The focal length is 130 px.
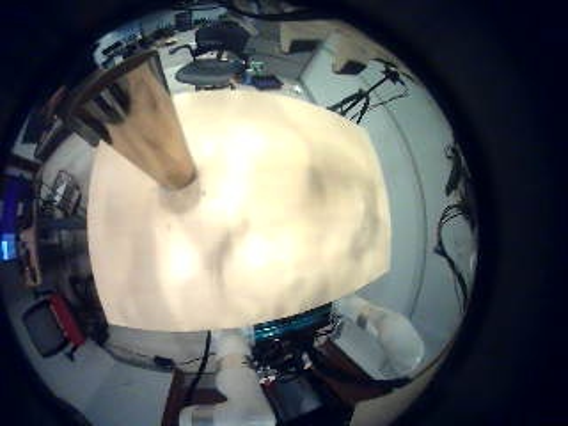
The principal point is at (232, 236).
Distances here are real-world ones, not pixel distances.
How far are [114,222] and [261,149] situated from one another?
45.1 centimetres

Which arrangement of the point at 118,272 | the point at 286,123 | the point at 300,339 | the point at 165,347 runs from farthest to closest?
the point at 165,347 → the point at 300,339 → the point at 286,123 → the point at 118,272

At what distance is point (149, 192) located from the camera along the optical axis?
0.960 ft

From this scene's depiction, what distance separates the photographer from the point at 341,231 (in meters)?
0.36

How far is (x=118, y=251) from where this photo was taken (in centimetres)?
28.6

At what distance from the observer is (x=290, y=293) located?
0.34 meters

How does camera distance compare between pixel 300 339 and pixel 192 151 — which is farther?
pixel 300 339

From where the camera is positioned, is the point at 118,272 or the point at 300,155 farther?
the point at 300,155

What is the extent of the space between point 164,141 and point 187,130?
0.773 ft

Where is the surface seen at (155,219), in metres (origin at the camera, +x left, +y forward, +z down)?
(0.195, 0.296, -0.042)

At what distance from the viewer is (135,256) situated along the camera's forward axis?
293mm

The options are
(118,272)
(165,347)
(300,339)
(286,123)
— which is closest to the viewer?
(118,272)

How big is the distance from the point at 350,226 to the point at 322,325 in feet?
1.33

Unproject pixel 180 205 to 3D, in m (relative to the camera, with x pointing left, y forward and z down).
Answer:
(0.131, 0.302, -0.075)

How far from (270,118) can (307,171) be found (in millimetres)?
210

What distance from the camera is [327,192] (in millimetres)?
347

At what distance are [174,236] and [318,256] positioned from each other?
396 mm

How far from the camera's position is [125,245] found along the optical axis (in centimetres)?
28.8

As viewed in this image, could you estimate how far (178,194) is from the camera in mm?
301

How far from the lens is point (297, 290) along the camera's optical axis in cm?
34.1

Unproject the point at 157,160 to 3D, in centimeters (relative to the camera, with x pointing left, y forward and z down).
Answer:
(11.4, 16.2, -11.2)

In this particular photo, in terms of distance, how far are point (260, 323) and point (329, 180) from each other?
522 mm

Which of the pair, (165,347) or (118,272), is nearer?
(118,272)
